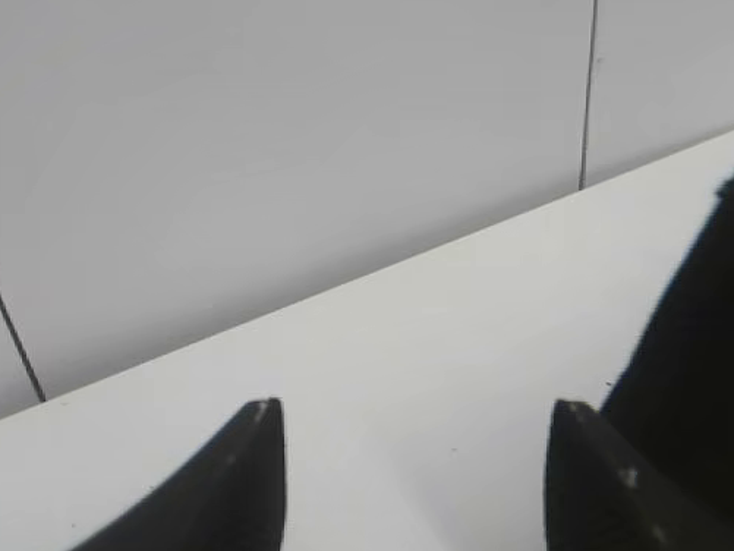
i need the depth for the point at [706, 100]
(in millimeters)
~582 millimeters.
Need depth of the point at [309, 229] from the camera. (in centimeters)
~44.8 centimeters.
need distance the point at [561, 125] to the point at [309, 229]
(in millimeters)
~207 millimeters.
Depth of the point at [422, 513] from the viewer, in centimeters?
~30.6 centimeters.
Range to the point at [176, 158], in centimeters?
~38.7 centimeters.
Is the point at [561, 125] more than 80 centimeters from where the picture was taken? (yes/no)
No.
